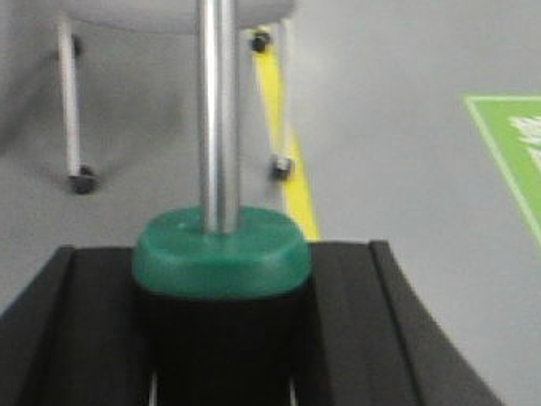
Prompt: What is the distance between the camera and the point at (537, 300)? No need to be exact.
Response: roughly 1.6 m

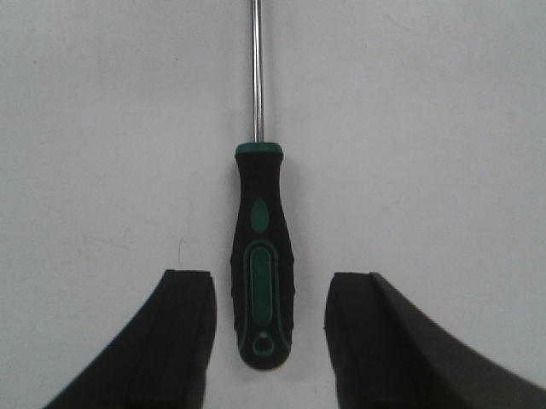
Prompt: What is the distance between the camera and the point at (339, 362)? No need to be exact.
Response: roughly 0.1 m

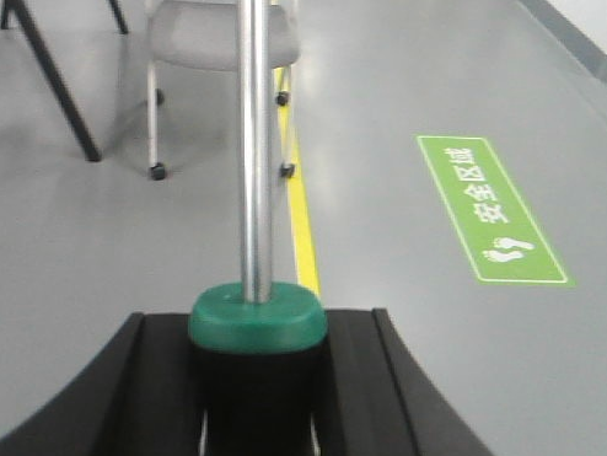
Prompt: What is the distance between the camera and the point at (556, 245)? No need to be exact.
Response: roughly 1.9 m

